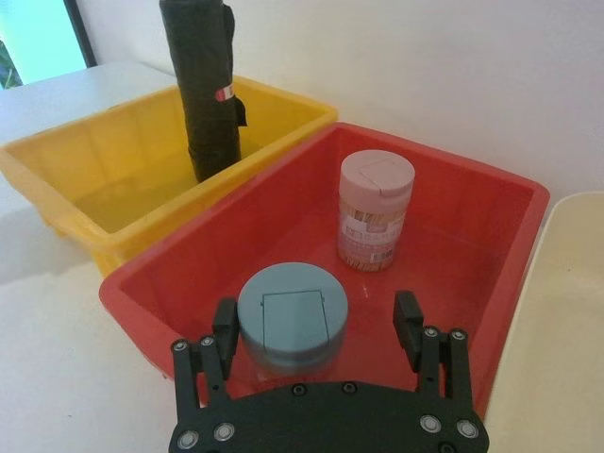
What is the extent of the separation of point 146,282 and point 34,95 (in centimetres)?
49.5

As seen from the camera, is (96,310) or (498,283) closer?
(498,283)

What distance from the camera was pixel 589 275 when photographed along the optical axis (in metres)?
0.271

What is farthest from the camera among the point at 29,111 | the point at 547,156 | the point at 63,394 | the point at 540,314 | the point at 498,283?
the point at 29,111

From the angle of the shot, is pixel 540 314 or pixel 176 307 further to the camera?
pixel 540 314

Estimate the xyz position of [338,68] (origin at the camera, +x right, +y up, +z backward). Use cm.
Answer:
(3.8, 17.3, -40.4)

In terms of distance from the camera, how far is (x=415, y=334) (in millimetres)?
153

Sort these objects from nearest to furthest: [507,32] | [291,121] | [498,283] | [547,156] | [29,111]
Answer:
[498,283] < [507,32] < [547,156] < [291,121] < [29,111]

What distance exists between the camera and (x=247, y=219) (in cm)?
26.3

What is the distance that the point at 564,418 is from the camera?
0.208 metres

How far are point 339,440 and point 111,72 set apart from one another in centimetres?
67.9

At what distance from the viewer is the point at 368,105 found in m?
0.404

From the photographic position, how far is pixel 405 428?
0.331ft

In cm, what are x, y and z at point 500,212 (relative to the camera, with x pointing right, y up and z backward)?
(14.8, 1.0, -27.7)

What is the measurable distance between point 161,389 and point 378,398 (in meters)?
0.159

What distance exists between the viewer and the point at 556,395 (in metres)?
0.217

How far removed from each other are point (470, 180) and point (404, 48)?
153 mm

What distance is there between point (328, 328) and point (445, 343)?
1.86 inches

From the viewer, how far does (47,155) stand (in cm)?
31.4

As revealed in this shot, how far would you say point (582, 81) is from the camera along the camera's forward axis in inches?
10.91

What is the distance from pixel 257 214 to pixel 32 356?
0.171 meters

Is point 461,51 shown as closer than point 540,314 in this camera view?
No

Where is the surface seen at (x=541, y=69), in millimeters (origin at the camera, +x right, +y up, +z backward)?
(187, 124, -289)
